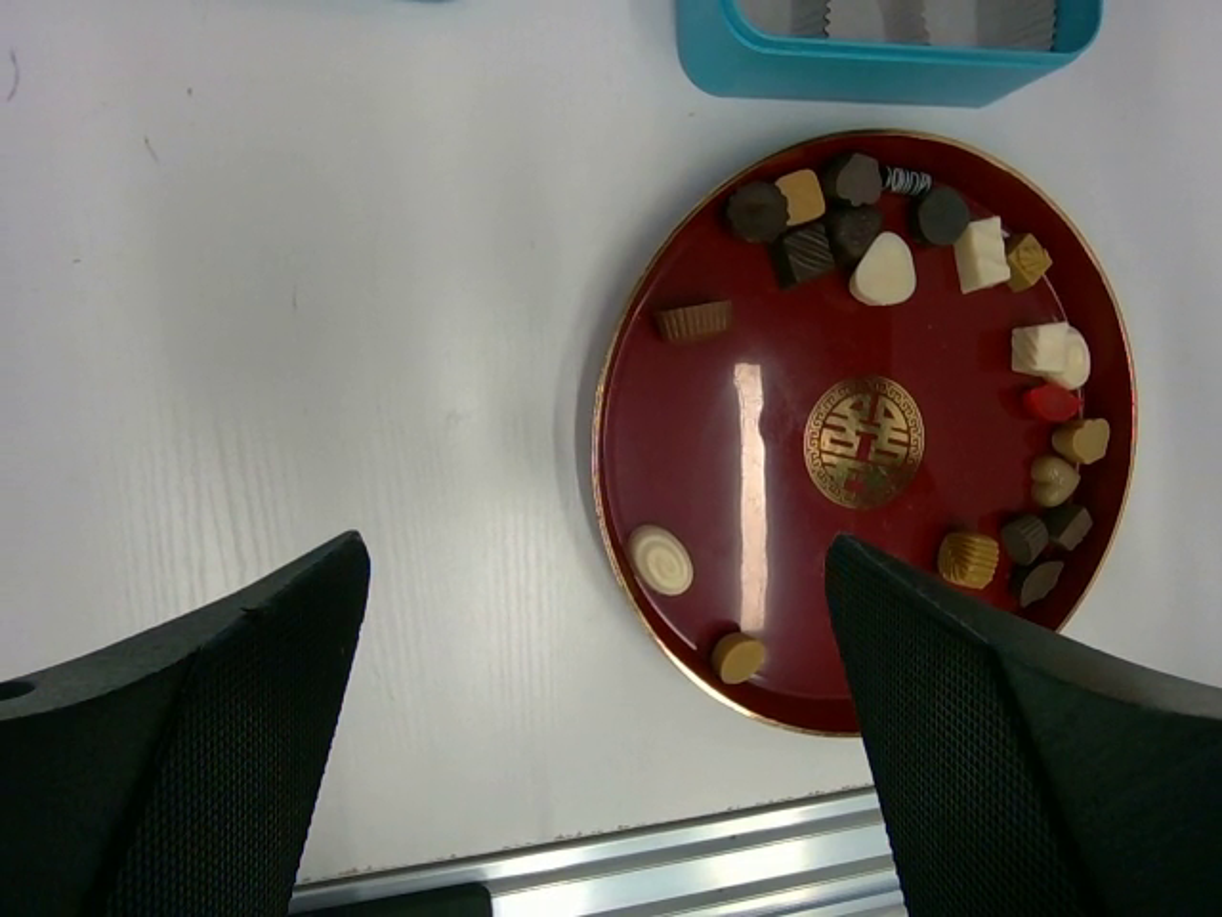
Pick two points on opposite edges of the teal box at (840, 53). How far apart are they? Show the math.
Actual span ≈ 18.2 cm
Edges: (680, 53), (1079, 53)
Apparent span = 1079 − 680 = 399 px
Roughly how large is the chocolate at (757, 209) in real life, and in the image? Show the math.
Actual span ≈ 2.7 cm
Edges: (757, 182), (757, 241)
Apparent span = 241 − 182 = 59 px
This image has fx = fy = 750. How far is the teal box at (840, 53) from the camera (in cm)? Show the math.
Distance from the camera = focal length × actual span ÷ apparent span = 750 × 18.2 ÷ 399 = 34.2 cm
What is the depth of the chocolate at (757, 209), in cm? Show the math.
Distance from the camera = focal length × actual span ÷ apparent span = 750 × 2.7 ÷ 59 = 34.3 cm
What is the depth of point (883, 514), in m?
0.40
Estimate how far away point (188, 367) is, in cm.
31.6
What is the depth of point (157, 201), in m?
0.31
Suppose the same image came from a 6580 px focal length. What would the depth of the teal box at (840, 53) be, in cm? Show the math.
Distance from the camera = focal length × actual span ÷ apparent span = 6580 × 18.2 ÷ 399 = 300.1 cm
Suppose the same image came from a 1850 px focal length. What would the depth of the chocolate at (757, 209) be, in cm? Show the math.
Distance from the camera = focal length × actual span ÷ apparent span = 1850 × 2.7 ÷ 59 = 84.7 cm
